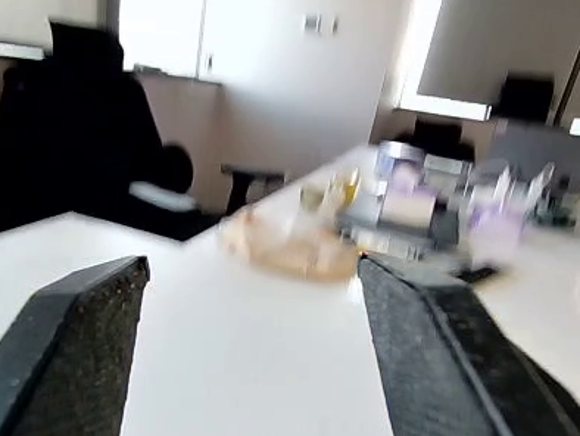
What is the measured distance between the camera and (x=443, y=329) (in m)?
0.066

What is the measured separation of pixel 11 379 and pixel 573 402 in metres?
0.070

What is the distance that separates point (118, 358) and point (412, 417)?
0.052 meters

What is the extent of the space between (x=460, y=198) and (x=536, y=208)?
18.2 centimetres

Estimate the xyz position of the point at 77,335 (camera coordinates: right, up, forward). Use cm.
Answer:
(-3.2, -1.7, 6.3)

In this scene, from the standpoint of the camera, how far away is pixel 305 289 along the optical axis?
57.4 cm

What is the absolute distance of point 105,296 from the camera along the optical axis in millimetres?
74

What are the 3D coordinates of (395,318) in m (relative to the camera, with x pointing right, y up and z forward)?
(0.018, -0.018, 0.081)

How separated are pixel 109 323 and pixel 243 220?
1.984ft

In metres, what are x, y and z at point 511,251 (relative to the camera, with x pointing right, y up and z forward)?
(0.415, -0.065, 0.898)

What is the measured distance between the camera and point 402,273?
0.271 ft

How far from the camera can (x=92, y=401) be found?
0.067 m

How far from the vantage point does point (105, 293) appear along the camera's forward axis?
7.4cm

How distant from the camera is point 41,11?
142.8cm

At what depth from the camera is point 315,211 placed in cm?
91.7

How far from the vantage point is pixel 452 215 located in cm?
103.7

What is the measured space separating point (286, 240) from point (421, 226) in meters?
0.374
